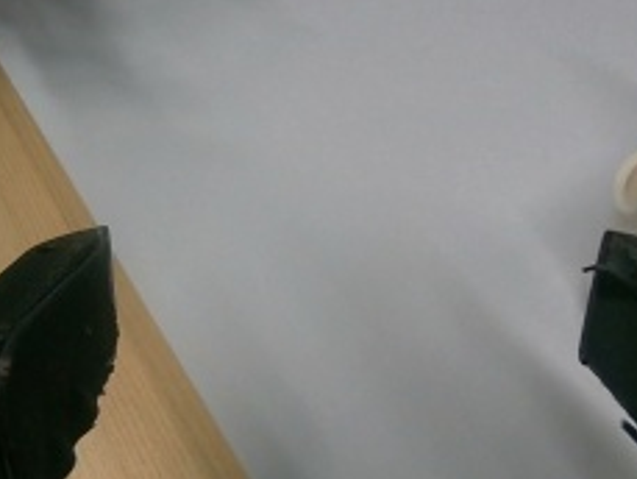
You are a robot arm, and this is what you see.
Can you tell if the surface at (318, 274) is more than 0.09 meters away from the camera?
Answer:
yes
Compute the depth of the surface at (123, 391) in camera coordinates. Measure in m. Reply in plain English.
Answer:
Along the camera's viewing axis, the surface at (123, 391) is 0.21 meters out.
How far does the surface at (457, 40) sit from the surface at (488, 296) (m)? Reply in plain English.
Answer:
The vector from the surface at (488, 296) to the surface at (457, 40) has a length of 0.15 meters.
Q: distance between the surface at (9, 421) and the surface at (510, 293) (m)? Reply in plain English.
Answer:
In the real scene, the surface at (9, 421) and the surface at (510, 293) are separated by 0.18 meters, point to point.
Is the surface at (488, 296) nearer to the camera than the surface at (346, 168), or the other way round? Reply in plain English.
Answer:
Comparing the surface at (346, 168) and the surface at (488, 296), the smaller distance from the camera belongs to the surface at (488, 296).
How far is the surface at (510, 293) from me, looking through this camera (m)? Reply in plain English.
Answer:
From the lens, the surface at (510, 293) is about 0.21 meters away.
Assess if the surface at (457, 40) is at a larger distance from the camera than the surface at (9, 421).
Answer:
yes
